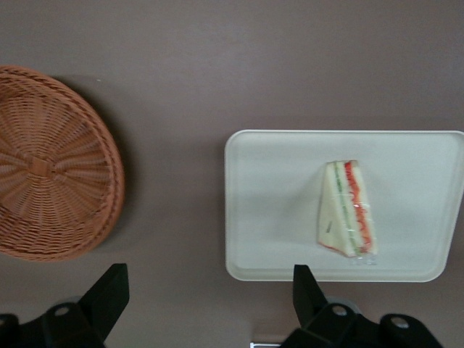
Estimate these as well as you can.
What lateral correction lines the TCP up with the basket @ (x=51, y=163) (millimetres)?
Something like 276 millimetres to the left.
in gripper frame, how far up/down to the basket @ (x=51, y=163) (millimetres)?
In gripper coordinates, the vertical correction needed to align with the basket @ (x=51, y=163) is 28 millimetres up.
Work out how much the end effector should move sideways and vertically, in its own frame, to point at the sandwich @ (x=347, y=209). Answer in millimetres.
The gripper should go 172 millimetres to the right and 30 millimetres down.
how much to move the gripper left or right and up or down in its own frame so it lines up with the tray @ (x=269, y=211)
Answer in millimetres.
The in-plane displacement from the gripper axis to the tray @ (x=269, y=211) amounts to 72 millimetres to the right and 54 millimetres down.
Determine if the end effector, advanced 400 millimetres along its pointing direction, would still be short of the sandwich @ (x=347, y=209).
No.
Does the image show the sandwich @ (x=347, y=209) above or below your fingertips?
In the image, the sandwich @ (x=347, y=209) is above the fingertips.
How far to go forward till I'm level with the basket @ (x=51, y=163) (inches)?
Still 11.4 inches.
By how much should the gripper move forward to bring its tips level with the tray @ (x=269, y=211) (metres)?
Approximately 0.299 metres.
